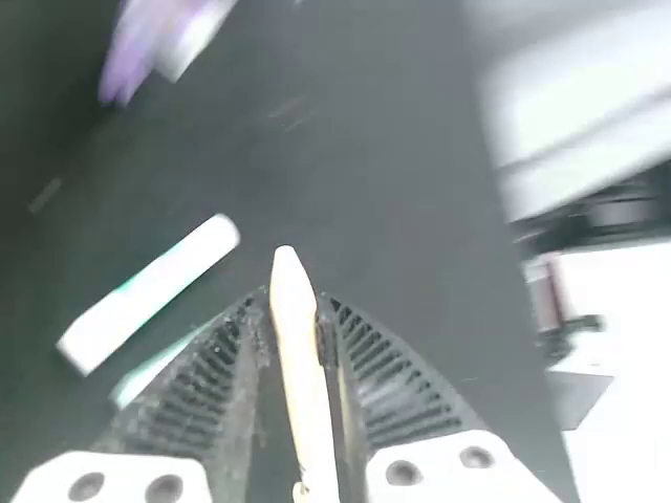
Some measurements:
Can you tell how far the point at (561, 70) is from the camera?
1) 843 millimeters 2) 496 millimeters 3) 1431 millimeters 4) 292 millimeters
2)

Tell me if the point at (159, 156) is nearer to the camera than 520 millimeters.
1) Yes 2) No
1)

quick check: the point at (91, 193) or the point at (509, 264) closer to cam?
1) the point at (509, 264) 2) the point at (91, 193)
2)

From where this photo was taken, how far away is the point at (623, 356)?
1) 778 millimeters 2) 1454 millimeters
2)

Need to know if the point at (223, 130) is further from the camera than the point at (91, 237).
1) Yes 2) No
1)

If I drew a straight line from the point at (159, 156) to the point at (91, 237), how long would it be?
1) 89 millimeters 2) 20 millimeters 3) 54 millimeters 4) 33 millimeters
3)

